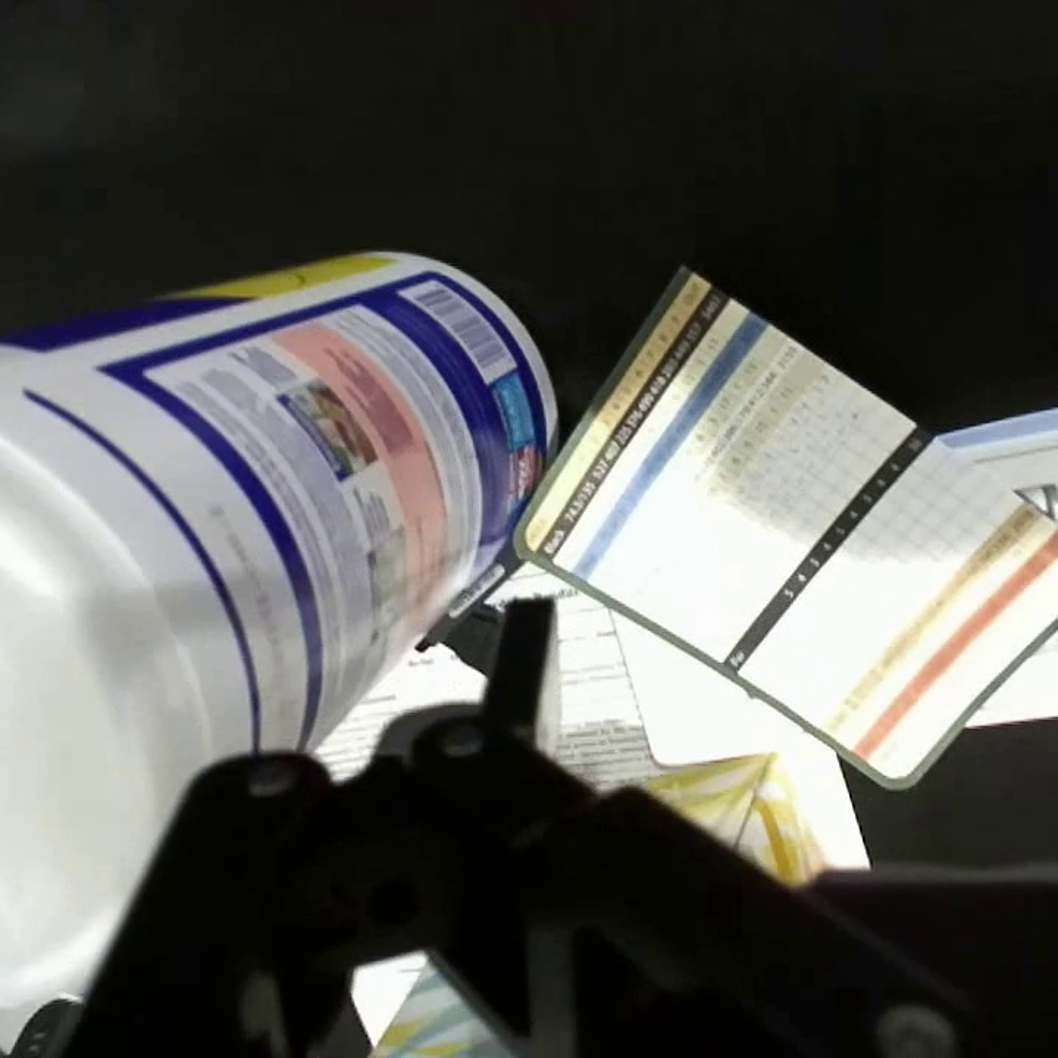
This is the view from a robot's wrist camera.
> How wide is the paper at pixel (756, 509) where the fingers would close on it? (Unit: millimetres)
I'd put it at 102 millimetres.
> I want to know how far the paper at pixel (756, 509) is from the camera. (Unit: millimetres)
It's about 336 millimetres away.
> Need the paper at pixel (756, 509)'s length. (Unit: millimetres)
About 155 millimetres, I think.
